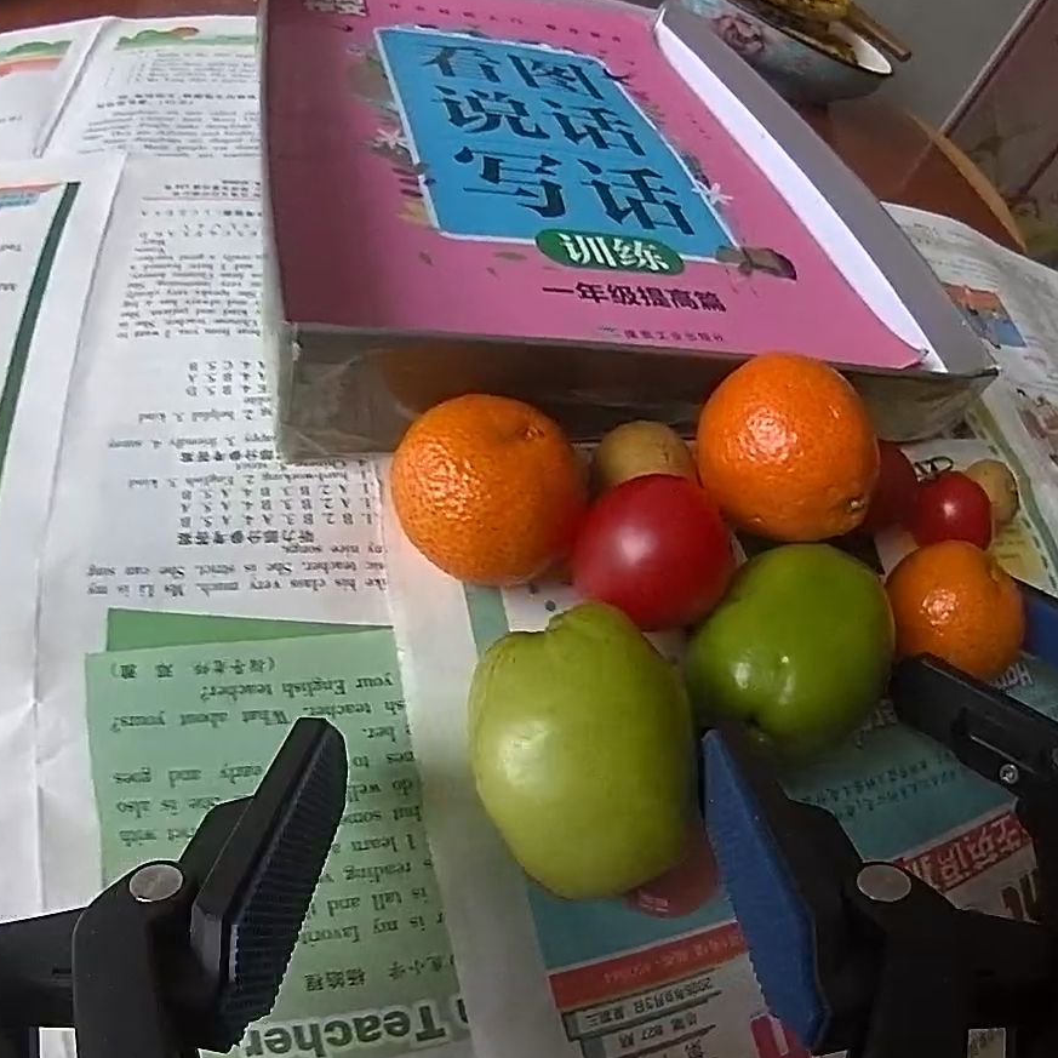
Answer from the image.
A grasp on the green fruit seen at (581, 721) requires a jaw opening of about 0.04m.
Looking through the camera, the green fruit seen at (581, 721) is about 0.11m away.
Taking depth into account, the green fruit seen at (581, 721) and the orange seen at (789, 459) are 0.07m apart.
